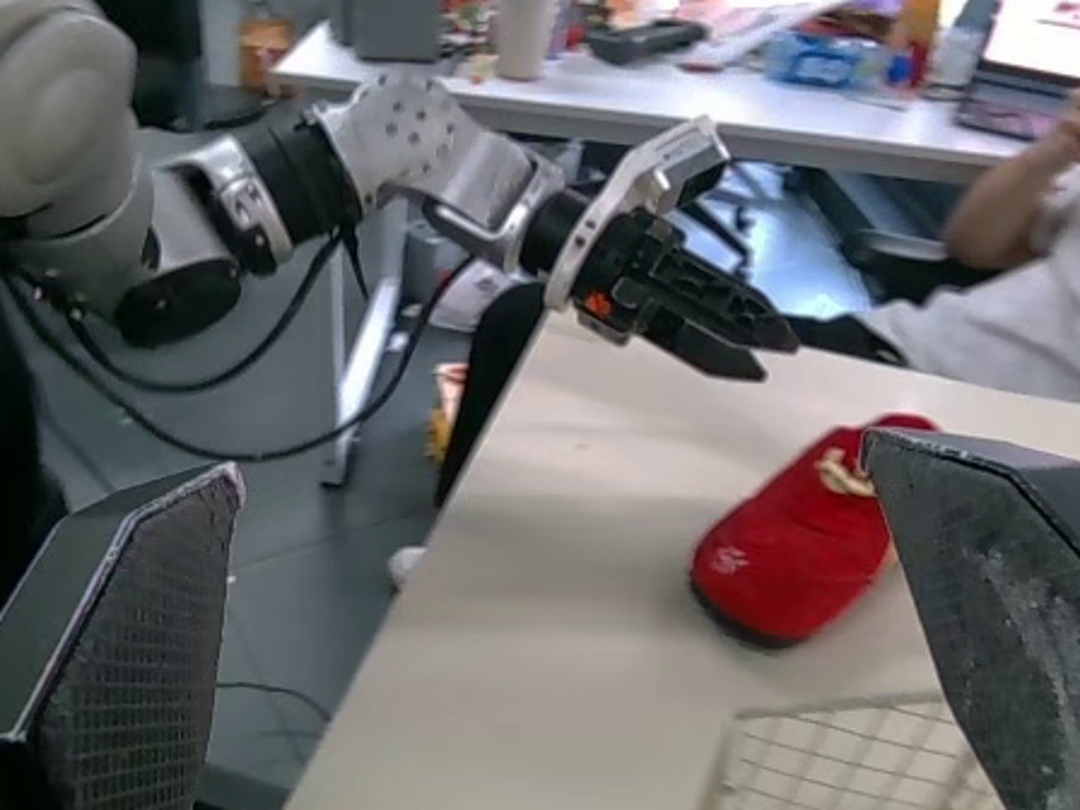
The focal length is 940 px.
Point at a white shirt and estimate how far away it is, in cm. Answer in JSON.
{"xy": [1071, 326], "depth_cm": 89.5}
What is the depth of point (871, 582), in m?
0.429
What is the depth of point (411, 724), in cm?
38.7
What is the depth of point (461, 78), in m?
1.220
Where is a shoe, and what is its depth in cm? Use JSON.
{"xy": [803, 548], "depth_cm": 42.7}
